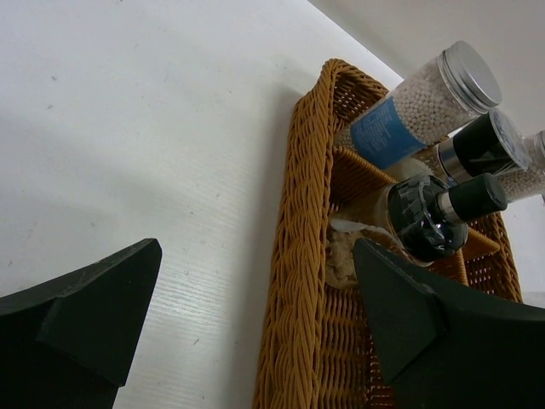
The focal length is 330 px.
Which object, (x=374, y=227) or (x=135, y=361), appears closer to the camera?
(x=135, y=361)

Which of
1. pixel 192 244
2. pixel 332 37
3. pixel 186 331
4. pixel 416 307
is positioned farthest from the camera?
pixel 332 37

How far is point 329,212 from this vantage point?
0.324 metres

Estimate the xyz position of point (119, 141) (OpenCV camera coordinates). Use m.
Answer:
(-0.106, -0.049, 0.239)

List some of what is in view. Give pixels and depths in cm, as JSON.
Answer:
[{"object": "bottles", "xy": [423, 104], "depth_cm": 25.9}]

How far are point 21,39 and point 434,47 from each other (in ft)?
1.861

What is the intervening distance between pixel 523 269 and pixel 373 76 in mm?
400

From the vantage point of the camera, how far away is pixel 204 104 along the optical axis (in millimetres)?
297

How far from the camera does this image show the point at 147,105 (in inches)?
10.38

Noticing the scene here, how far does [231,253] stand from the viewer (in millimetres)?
255

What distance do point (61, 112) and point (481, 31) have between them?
590mm

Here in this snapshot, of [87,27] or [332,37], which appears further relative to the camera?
[332,37]

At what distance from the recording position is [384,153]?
0.300 m

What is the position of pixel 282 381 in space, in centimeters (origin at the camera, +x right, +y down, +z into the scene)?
(1.0, 10.6, 20.4)

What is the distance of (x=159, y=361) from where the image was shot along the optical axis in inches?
7.87

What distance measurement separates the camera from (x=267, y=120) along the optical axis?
0.335 meters

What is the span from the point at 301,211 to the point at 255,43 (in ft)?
0.740

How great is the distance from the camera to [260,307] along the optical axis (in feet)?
0.822
